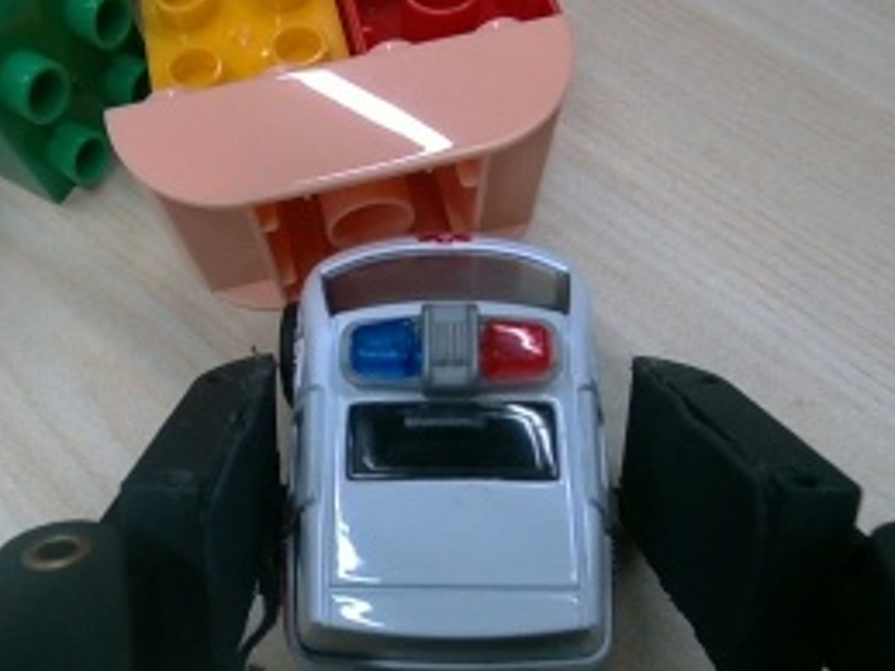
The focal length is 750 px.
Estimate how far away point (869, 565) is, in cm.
6.3
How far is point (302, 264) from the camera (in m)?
0.104
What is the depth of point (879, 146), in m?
0.131
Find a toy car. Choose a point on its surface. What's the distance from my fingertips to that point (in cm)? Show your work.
Where the fingertips would meet: at (448, 407), depth ≈ 11.2 cm
Toy car: at (447, 485), depth ≈ 7.7 cm
Forward = object depth − fingertip depth = 7.7 − 11.2 = -3.5 cm
Right of the fingertips ≈ -0.3 cm
Down from the fingertips ≈ 0.6 cm
Total distance = √(forward² + right² + down²) = √((-3.5)² + (-0.3)² + 0.6²) = 3.6 cm
